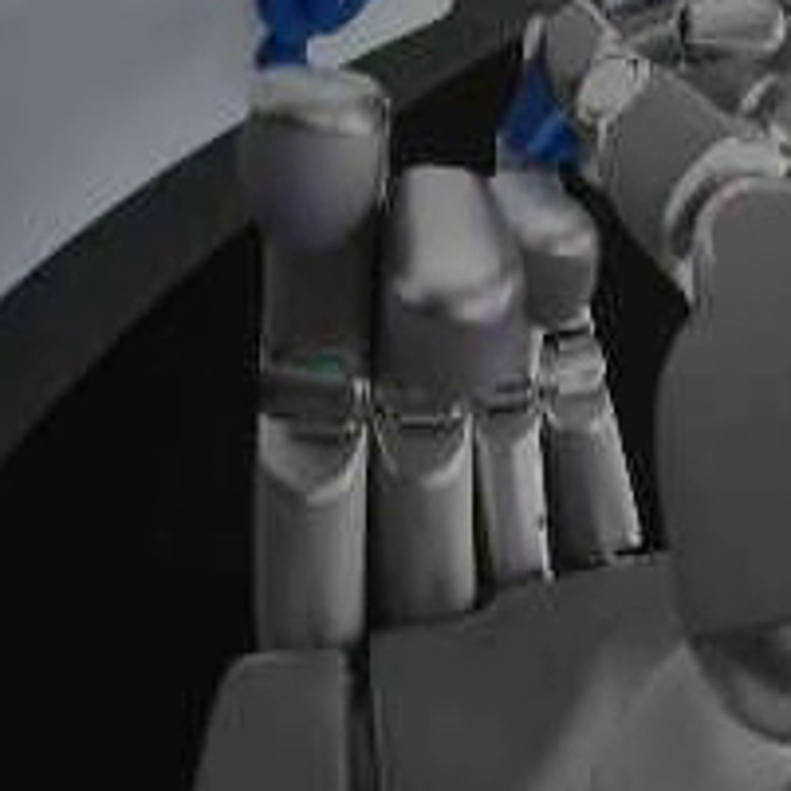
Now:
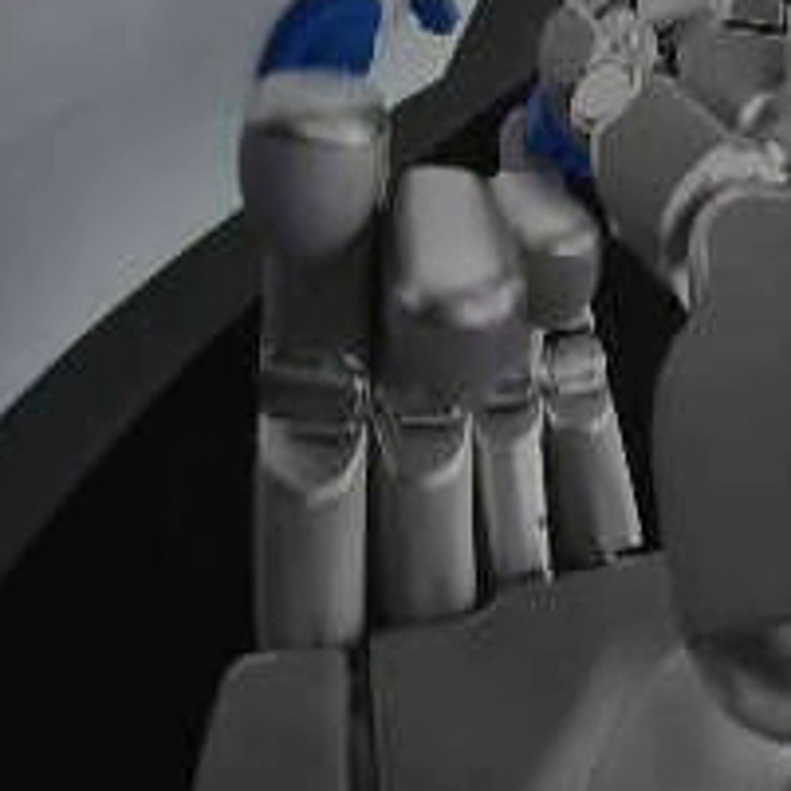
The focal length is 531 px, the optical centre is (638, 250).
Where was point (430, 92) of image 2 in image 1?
[435, 28]
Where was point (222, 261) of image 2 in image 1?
[210, 180]
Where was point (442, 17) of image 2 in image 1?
out of view
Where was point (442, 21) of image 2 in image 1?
out of view
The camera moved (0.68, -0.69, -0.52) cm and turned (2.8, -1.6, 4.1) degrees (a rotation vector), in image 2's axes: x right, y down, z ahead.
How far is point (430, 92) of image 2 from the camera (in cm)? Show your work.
In image 1: (435, 28)
Lens distortion: too large to triangulate
Estimated depth ≈ 38.1 cm
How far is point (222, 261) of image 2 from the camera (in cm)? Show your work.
In image 1: (210, 180)
Lens distortion: too large to triangulate
Estimated depth ≈ 24.0 cm
